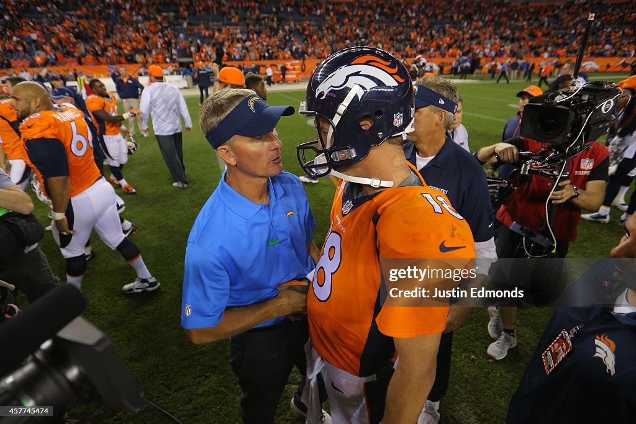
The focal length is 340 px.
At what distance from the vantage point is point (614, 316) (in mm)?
1326

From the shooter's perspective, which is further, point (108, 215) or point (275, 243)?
point (108, 215)

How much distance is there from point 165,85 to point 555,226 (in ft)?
24.4

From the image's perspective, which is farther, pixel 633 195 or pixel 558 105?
pixel 633 195

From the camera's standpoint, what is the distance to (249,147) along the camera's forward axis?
202 cm

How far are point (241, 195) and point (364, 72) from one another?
1027 millimetres

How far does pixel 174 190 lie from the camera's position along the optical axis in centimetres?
768

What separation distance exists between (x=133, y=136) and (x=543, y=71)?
1132 inches

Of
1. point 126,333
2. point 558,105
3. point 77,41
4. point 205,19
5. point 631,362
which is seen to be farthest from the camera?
point 205,19

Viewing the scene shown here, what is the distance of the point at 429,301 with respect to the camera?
1.16m

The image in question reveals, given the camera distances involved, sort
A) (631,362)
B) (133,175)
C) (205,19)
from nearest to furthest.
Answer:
(631,362) → (133,175) → (205,19)

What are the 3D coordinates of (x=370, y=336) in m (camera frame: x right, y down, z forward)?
(0.24, 0.57, 1.54)

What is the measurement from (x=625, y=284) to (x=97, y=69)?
3058 centimetres

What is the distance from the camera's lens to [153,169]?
8992 mm

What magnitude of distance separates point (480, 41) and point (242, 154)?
1808 inches

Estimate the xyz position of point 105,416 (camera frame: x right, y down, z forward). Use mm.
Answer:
(-1801, 1736, 2844)

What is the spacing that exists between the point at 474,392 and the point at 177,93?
24.4 feet

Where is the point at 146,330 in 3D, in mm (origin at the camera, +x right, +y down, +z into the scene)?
(-1936, 1342, 3799)

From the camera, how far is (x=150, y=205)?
7000mm

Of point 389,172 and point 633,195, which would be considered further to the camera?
point 633,195

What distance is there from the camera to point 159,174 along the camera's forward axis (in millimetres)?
8602

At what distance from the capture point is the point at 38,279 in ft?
9.77

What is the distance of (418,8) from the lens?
1746 inches
